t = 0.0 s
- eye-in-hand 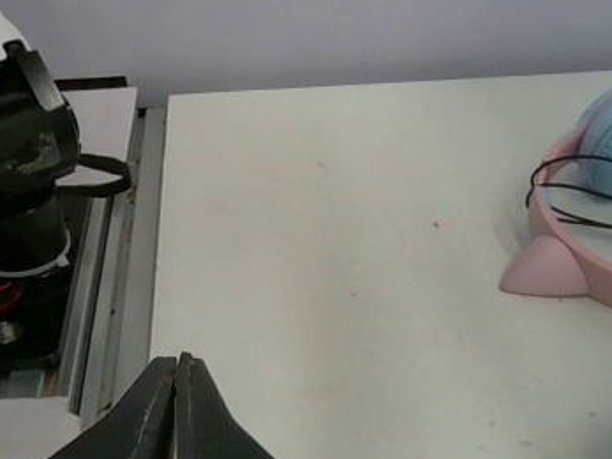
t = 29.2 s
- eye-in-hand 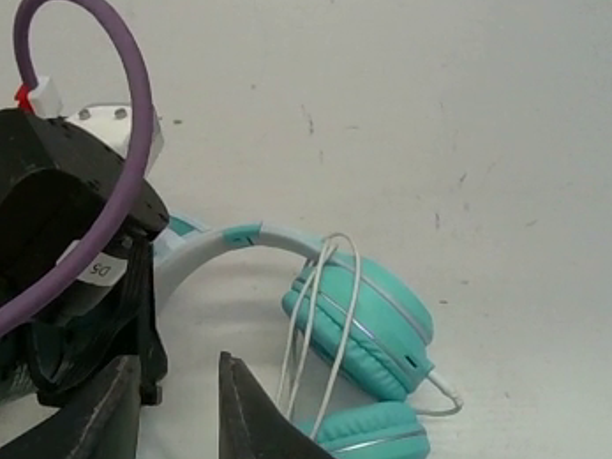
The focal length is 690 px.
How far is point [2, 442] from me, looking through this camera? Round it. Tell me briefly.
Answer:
Point [2, 442] sits 42 centimeters from the camera.
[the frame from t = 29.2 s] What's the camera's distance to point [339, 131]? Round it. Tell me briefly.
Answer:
Along the camera's viewing axis, point [339, 131] is 58 centimeters out.
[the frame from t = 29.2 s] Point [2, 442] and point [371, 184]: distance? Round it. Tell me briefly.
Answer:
Going straight from point [2, 442] to point [371, 184] covers 32 centimeters.
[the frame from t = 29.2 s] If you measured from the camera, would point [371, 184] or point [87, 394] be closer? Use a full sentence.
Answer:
Of point [87, 394] and point [371, 184], the one nearer the lens is point [87, 394].
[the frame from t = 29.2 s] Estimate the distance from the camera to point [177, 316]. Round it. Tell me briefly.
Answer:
Point [177, 316] has a depth from the camera of 47 centimeters.
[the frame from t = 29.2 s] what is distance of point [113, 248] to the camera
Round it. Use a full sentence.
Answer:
As far as I can tell, point [113, 248] is 23 centimeters from the camera.
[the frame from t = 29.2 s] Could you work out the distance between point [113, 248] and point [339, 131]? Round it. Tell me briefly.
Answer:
Straight-line distance, point [113, 248] to point [339, 131]: 36 centimeters.
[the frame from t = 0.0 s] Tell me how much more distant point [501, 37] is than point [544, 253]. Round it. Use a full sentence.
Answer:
The depth offset of point [501, 37] relative to point [544, 253] is 29 centimeters.
